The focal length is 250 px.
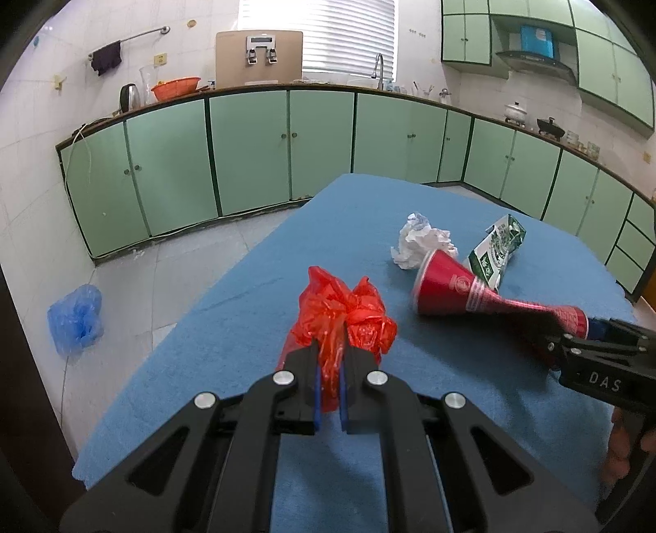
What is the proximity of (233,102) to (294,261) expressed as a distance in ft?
4.004

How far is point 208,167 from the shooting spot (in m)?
1.156

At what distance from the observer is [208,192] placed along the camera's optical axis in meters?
1.236

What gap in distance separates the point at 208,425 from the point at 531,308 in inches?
6.70

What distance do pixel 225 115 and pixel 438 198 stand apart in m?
1.165

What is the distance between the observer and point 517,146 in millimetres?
1548

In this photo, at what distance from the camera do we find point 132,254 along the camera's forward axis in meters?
1.172

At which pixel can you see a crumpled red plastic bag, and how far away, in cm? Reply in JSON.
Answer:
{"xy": [344, 315], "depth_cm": 12.8}

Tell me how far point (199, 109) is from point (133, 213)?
2.184 feet

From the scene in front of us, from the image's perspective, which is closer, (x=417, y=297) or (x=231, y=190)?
(x=417, y=297)

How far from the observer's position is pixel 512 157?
64.29 inches

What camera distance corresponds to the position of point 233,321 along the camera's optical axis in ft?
0.634

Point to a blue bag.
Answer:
(76,317)

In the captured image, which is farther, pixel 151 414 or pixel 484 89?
pixel 484 89

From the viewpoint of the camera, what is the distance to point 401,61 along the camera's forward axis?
5.670ft

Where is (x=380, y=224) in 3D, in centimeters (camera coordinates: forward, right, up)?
(32.6, 6.6, 5.9)

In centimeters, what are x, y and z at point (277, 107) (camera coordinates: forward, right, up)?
(113.7, -28.8, 87.3)

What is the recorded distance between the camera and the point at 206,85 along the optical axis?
1076mm
